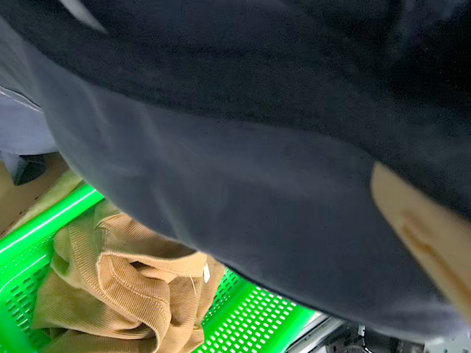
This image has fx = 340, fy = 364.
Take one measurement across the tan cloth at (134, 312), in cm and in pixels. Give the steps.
Actual size ≈ 17.3 cm
Edge pixels: (47, 276), (203, 341)
Apparent size = √((203 − 47)² + (341 − 276)²) = 169 px
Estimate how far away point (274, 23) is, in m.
0.063
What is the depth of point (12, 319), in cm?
33.1
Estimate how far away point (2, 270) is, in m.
0.318
